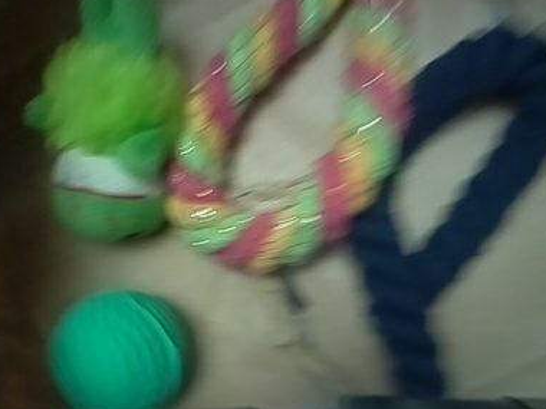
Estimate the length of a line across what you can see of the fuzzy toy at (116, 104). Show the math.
Actual span ≈ 4.0 cm
Opposite edges: (42, 91), (182, 116)
Span in pixels = √((182 - 42)² + (116 - 91)²) = 142 px
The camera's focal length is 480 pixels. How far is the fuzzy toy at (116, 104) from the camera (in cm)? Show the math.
Distance = focal length · actual span / span in pixels = 480 · 4.0 / 142 = 13.5 cm
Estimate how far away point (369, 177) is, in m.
0.130
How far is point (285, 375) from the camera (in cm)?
16.0
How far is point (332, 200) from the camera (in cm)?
13.3
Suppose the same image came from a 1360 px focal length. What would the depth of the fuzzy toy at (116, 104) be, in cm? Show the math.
Distance = focal length · actual span / span in pixels = 1360 · 4.0 / 142 = 38.3 cm
